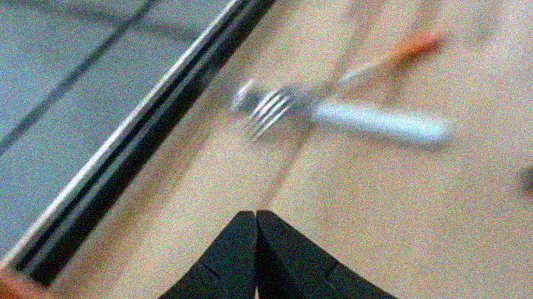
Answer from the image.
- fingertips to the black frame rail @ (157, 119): 19.5 cm.
